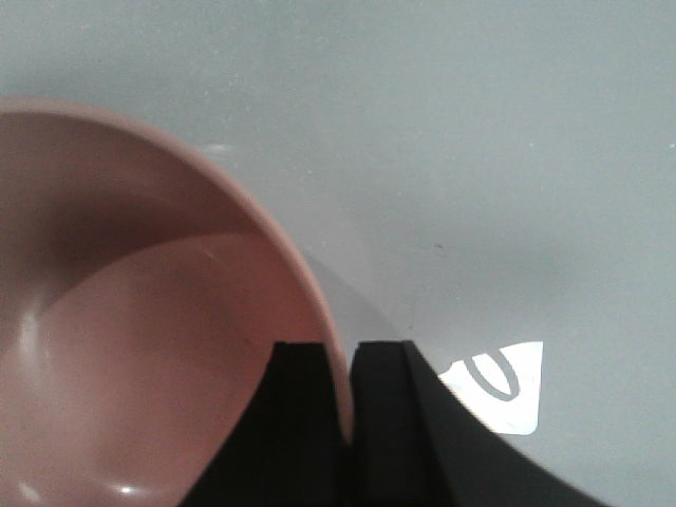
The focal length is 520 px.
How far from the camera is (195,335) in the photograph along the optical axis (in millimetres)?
159

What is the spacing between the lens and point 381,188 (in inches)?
6.44

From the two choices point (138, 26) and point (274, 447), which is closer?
point (274, 447)

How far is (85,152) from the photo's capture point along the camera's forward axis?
13.2cm

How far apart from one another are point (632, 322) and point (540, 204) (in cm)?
4.6

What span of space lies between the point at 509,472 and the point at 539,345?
10.3 cm

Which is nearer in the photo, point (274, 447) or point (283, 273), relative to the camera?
point (274, 447)

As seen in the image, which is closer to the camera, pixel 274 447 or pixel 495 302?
pixel 274 447

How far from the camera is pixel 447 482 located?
6.7 centimetres

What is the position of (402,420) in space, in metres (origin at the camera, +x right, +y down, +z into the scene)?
(0.011, 0.029, 0.085)

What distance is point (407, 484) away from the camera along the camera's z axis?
7.3cm

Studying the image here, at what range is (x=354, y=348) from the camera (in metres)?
0.167

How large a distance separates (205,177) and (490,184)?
0.086 metres

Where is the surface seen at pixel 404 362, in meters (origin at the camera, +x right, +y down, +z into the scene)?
(0.013, 0.023, 0.100)

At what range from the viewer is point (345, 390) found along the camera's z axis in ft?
0.310

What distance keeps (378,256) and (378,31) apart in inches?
2.72

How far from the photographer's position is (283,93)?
163 millimetres

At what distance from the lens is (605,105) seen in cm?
15.6

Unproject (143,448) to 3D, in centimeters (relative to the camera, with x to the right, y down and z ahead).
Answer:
(-5.8, 6.2, 15.8)

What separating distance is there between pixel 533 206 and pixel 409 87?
5.3cm

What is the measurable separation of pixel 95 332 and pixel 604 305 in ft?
0.512
